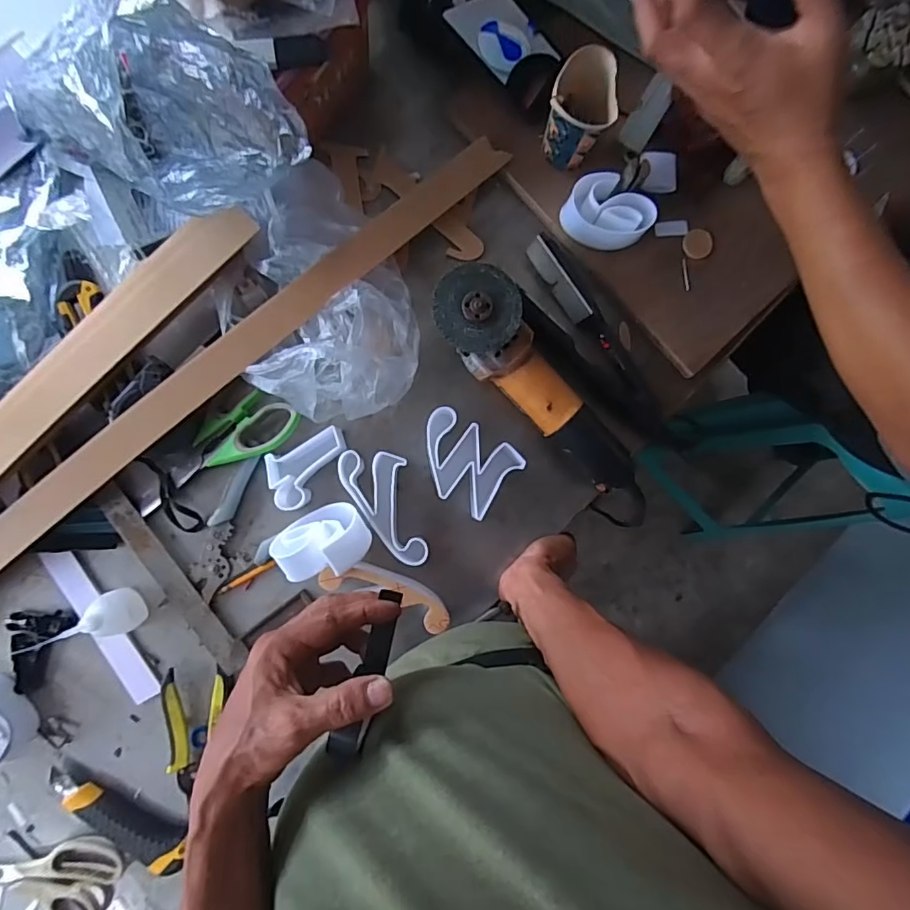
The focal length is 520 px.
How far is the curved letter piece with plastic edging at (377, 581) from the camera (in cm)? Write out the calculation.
Endpoints: (321, 572), (449, 625)
Physical span ≈ 14.4 cm
Span in the image = √((449 − 321)² + (625 − 572)²) = 139 px
Depth = focal length × physical span ÷ span in the image = 520 × 14.4 ÷ 139 = 53.9 cm
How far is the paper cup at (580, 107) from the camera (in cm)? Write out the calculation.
Endpoints: (594, 43), (571, 169)
Physical span ≈ 13.7 cm
Span in the image = √((594 − 571)² + (169 − 43)²) = 128 px
Depth = focal length × physical span ÷ span in the image = 520 × 13.7 ÷ 128 = 55.7 cm
